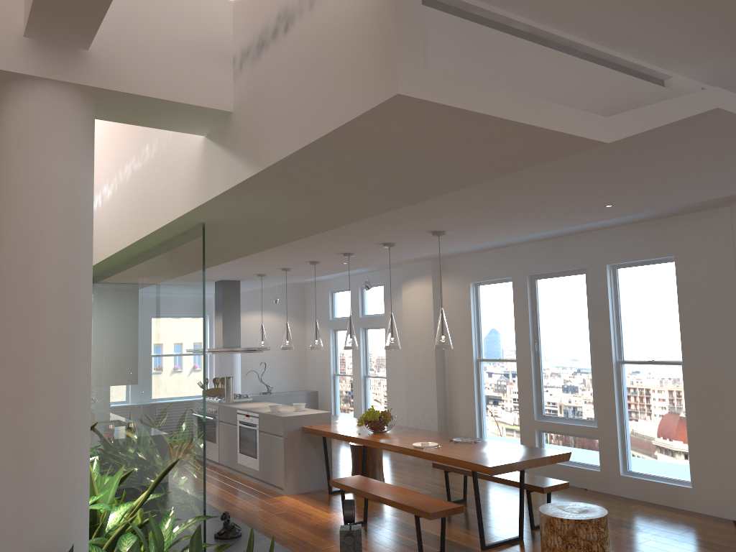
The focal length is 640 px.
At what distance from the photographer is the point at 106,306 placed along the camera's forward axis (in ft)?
17.0

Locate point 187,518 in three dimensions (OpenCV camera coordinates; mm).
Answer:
(-957, 1284, 3373)

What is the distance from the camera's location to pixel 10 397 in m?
2.12

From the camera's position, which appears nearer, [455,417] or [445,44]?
[445,44]

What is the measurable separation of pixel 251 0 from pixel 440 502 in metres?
3.79

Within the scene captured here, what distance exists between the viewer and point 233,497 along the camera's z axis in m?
6.81

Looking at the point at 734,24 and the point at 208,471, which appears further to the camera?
the point at 208,471

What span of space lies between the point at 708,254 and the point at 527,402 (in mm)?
2659

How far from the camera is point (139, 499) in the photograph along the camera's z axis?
10.7 feet

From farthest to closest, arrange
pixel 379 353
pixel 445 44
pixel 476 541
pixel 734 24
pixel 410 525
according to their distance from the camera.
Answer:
pixel 379 353
pixel 410 525
pixel 476 541
pixel 734 24
pixel 445 44

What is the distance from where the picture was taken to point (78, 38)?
222cm

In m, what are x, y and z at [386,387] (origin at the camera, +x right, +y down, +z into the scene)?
(0.29, 1.73, 9.92)

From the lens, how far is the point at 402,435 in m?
6.16

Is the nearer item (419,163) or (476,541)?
(419,163)

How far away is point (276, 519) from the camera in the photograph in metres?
5.91

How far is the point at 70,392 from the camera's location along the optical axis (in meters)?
2.20

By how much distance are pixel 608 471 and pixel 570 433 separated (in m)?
0.56

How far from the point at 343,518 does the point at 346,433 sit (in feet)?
2.70

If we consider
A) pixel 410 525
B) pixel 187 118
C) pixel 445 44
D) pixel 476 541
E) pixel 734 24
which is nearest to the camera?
pixel 445 44

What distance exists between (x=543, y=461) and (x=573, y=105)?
334cm

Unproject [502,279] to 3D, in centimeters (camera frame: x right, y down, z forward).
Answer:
(167, 5, 791)

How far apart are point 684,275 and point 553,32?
14.4ft

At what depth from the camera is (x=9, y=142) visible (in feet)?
7.26
